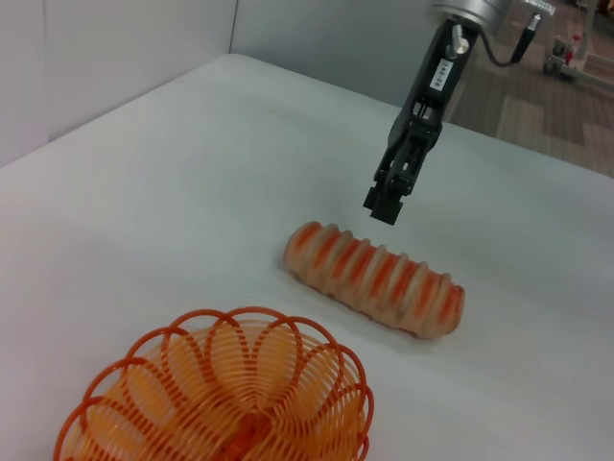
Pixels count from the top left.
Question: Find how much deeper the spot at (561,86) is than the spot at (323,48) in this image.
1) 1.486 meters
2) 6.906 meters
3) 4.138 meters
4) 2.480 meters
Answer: 4)

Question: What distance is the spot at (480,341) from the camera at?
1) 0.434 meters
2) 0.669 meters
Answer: 1)

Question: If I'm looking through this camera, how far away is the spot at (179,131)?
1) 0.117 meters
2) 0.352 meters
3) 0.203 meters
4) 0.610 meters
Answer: 4)

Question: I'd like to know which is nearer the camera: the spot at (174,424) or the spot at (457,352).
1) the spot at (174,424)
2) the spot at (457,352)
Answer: 1)

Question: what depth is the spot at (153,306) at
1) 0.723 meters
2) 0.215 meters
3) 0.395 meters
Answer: 3)

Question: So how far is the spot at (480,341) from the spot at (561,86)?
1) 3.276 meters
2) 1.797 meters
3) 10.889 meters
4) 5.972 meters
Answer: 1)

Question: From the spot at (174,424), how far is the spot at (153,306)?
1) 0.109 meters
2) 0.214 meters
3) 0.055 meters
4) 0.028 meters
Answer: 1)

